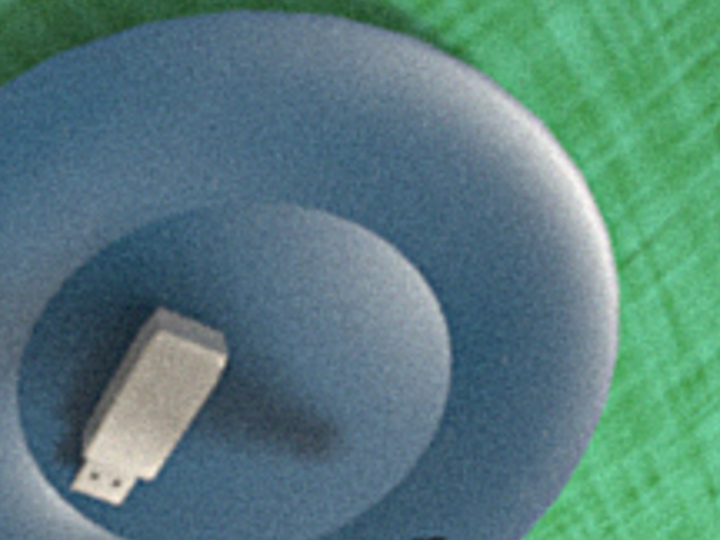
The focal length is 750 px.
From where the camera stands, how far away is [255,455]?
170 millimetres

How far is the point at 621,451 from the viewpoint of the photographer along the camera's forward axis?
21.1 centimetres

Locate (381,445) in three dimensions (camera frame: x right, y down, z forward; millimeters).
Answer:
(6, 42, 179)

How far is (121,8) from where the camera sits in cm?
12.2

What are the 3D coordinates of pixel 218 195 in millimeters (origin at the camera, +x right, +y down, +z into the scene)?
(-26, -14, 138)

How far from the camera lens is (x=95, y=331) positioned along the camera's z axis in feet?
0.476

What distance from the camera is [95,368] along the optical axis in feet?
0.488

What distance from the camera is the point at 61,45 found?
122mm

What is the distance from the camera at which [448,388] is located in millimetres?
176

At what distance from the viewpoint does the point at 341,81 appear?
126mm
